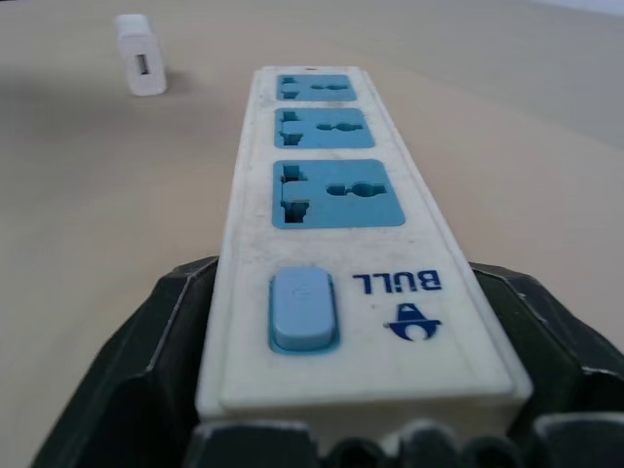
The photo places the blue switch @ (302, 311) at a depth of 2.6 inches.
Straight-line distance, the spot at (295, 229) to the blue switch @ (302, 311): 0.9 inches.
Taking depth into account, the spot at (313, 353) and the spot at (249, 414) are 0.5 inches apart.
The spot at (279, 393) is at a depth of 2.3 inches.
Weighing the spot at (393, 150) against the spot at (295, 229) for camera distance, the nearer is the spot at (295, 229).
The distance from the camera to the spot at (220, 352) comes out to 2.5 inches.
